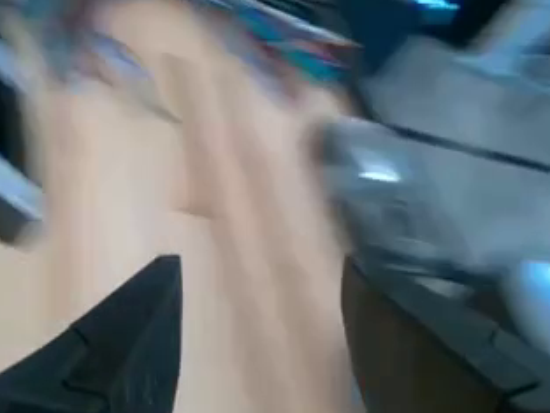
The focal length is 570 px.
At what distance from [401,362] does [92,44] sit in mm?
414

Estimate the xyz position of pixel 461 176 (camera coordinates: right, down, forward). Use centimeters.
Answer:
(70.8, -11.9, 229.6)

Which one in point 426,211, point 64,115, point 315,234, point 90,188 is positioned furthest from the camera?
point 426,211

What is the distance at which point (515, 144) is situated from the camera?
2.733 meters

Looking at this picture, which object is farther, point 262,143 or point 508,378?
point 262,143

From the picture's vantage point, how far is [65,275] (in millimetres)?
307

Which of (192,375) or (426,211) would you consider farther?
(426,211)

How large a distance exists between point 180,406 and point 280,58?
374mm

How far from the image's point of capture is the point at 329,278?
1.368 ft

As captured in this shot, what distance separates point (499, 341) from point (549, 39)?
3664mm

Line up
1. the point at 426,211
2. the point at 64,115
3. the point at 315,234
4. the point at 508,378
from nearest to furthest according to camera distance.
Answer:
1. the point at 508,378
2. the point at 64,115
3. the point at 315,234
4. the point at 426,211

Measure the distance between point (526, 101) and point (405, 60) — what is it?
0.871 metres

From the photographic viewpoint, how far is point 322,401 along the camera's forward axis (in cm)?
34.8

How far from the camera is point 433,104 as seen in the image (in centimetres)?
258.2

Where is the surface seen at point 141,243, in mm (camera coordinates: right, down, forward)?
(-83, 23, 347)

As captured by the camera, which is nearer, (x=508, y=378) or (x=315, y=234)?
(x=508, y=378)

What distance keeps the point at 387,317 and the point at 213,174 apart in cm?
34.4

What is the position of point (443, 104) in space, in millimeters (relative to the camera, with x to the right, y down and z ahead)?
(742, -459, 2634)

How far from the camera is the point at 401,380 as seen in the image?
82 millimetres

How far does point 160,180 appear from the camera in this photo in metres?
0.389

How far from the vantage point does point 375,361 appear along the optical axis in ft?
0.297

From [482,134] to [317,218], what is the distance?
2386 mm

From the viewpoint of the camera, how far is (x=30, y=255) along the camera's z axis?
0.993 feet
